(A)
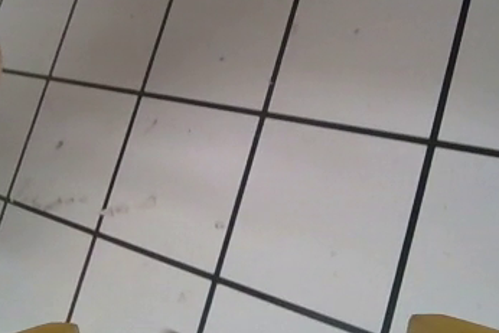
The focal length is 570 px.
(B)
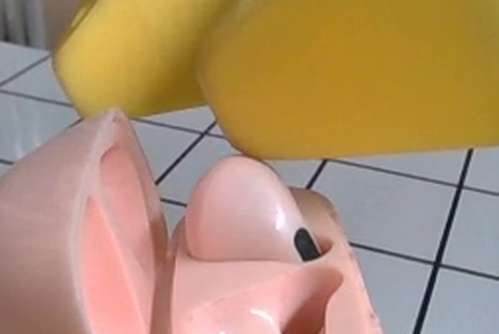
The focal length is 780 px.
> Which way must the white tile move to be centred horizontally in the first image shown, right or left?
Left
